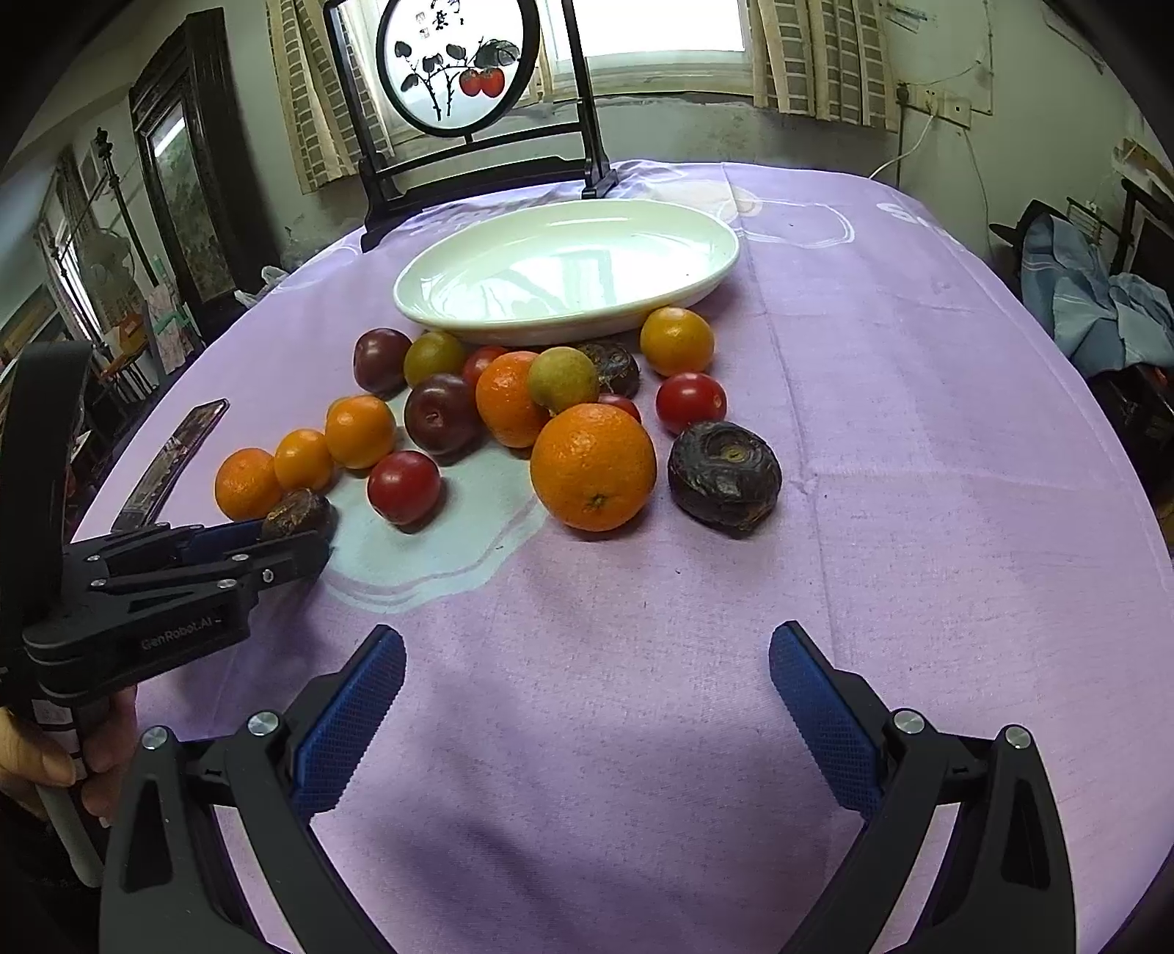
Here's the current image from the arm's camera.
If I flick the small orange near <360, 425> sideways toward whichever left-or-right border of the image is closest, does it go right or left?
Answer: left
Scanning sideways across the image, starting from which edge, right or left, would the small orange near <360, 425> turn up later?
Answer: right
